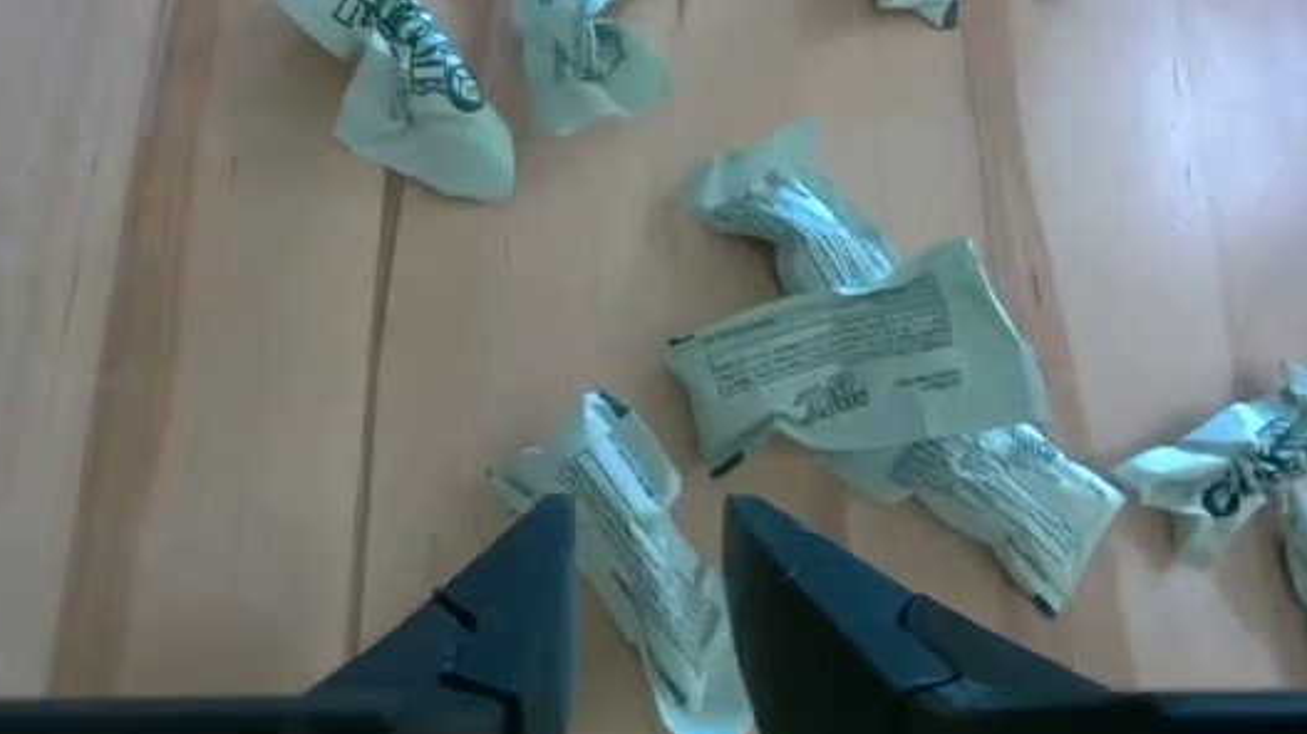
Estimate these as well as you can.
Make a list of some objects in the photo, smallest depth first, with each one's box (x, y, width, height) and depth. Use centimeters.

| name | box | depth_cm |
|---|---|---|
| white paper packet | [667, 241, 382, 235] | 13.8 |
| white paper packet | [890, 424, 233, 191] | 14.3 |
| white paper packet | [682, 119, 216, 174] | 14.8 |

